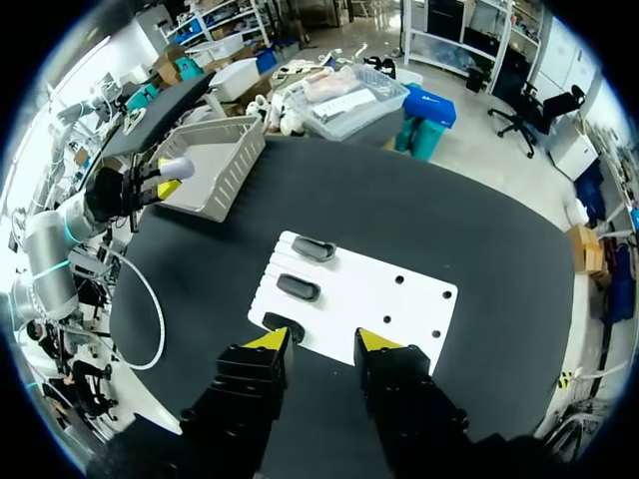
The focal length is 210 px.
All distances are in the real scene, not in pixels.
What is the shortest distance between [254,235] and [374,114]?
20.39 inches

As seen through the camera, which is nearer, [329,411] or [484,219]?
[329,411]

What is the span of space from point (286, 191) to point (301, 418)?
0.40 m

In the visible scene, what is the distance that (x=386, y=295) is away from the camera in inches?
11.46

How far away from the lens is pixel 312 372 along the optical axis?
0.28 metres

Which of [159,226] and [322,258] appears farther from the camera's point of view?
[159,226]

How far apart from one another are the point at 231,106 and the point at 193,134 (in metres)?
1.13

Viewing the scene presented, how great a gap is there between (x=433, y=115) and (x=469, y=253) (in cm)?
105.9

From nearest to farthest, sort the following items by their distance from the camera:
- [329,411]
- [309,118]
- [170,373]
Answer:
[329,411]
[170,373]
[309,118]

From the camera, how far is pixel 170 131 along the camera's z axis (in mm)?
817

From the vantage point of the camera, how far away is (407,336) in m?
0.27

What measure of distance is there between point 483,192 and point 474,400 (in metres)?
0.39

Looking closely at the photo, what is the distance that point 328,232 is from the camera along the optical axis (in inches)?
13.56

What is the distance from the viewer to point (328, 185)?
1.227ft

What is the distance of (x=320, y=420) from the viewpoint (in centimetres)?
25.0

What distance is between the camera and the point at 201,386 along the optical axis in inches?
11.31

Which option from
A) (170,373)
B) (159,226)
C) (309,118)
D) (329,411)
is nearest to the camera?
(329,411)

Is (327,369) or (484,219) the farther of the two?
(484,219)

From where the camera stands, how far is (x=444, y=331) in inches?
10.22

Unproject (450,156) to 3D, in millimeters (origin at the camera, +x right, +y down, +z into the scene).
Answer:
(941, -702, 1244)

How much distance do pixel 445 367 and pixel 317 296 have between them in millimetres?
231

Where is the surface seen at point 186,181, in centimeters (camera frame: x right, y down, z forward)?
(-36.6, -18.5, 45.2)

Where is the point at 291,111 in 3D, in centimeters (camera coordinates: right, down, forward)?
(-13.4, -56.9, 71.6)
